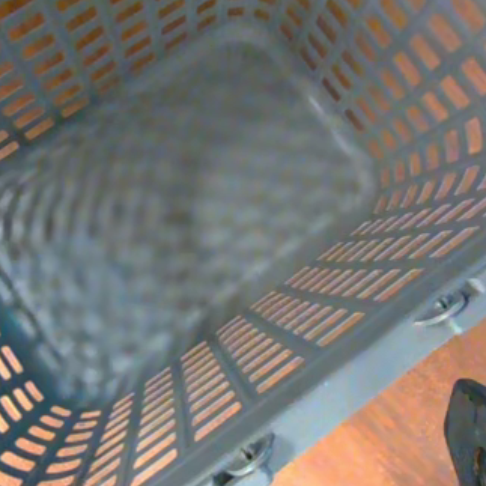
Input: Sighting down the gripper, is the grey basket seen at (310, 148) within 5 centimetres of that line? (yes/no)
Output: no
Input: Would moving the gripper 20 centimetres in its pointing direction leave it still before the grey basket? (yes/no)
Output: yes
